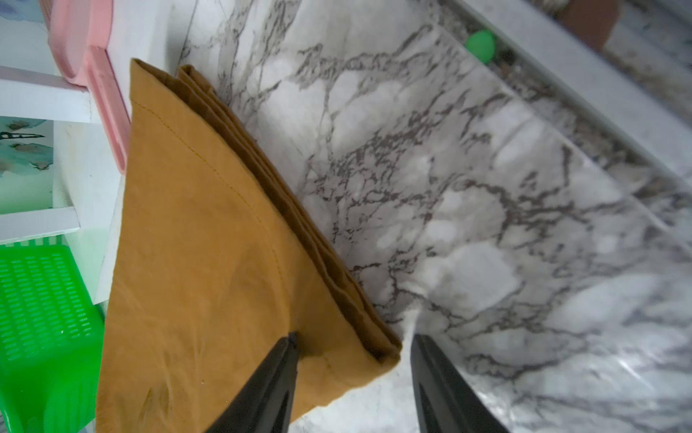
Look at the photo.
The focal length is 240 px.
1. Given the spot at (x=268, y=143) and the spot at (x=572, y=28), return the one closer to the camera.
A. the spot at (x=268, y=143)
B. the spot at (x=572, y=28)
B.
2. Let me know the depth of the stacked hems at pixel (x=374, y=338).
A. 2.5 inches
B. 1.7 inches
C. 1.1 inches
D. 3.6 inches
D.
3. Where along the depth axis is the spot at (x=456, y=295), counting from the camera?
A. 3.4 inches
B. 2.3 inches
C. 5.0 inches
A.
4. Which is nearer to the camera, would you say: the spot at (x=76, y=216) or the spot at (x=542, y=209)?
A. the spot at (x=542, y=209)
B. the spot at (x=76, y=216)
A.
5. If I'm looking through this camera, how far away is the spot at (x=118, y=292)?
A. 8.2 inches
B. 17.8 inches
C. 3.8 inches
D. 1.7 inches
A.
